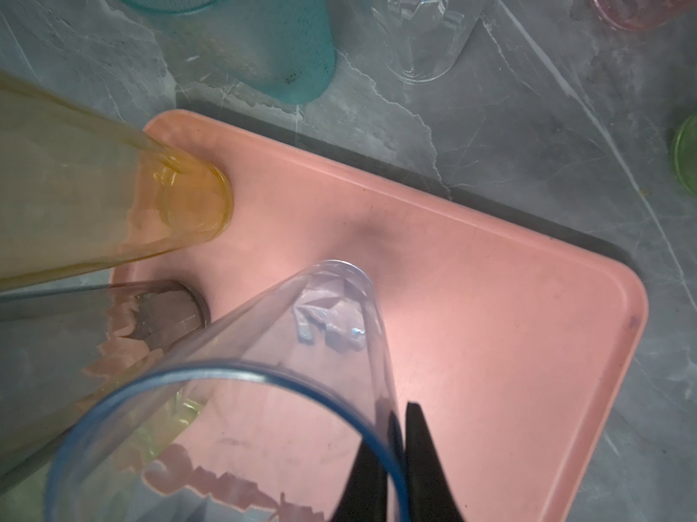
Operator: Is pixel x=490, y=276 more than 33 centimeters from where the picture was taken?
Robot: nope
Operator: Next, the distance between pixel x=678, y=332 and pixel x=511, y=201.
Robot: 15.3 centimeters
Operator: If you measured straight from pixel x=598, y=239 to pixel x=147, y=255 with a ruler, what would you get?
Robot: 29.0 centimeters
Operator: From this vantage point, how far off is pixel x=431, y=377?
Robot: 22.1 centimeters
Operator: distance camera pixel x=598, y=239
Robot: 18.6 centimeters
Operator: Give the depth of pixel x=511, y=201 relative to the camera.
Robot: 19.7 centimeters
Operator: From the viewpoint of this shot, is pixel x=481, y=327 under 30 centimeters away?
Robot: yep
